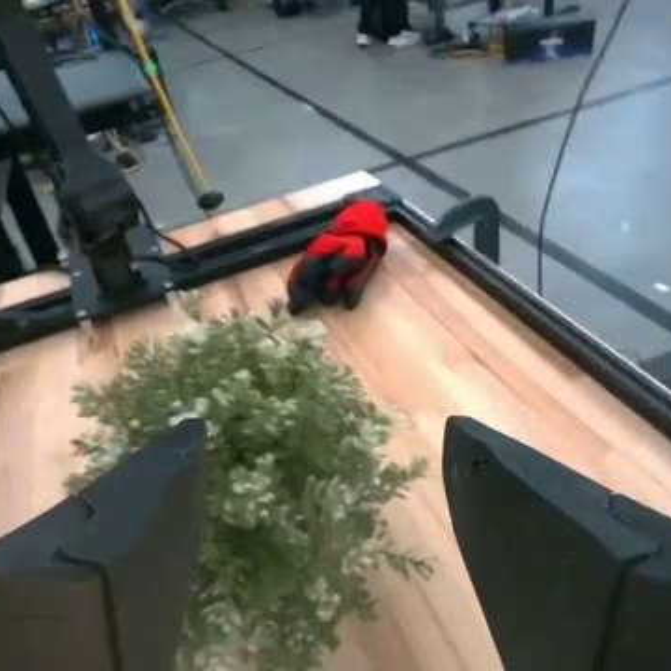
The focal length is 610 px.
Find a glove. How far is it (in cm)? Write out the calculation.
Pixel: (342, 258)
Edges: (309, 245), (370, 276)
Size in pixels = sqrt((370 - 309)^2 + (276 - 245)^2) = 68 px
Physical size ≈ 7.6 cm
Distance from the camera = focal length * physical size / size in pixels = 610 * 7.6 / 68 = 68.2 cm
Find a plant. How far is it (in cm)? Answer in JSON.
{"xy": [301, 481], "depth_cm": 27.1}
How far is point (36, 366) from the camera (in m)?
0.69
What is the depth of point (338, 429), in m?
0.28
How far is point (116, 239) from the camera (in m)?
0.71
